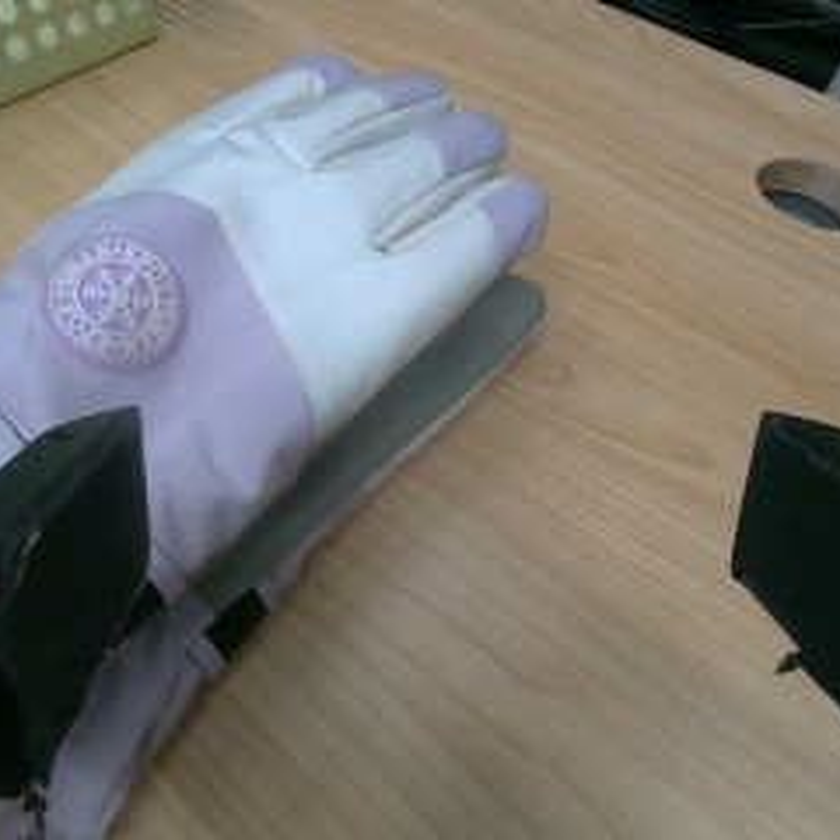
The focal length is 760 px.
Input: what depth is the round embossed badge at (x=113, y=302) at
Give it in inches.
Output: 6.3
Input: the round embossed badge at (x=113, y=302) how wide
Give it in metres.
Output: 0.027
